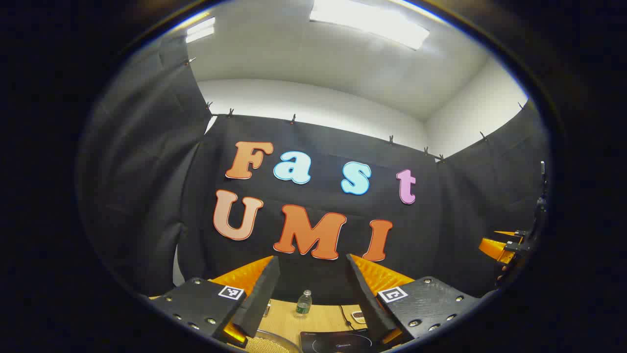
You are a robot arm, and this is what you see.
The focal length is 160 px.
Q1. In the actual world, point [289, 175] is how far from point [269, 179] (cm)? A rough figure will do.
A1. 13 centimetres

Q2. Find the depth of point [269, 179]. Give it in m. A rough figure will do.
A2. 0.92 metres

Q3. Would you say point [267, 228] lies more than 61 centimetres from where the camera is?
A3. yes

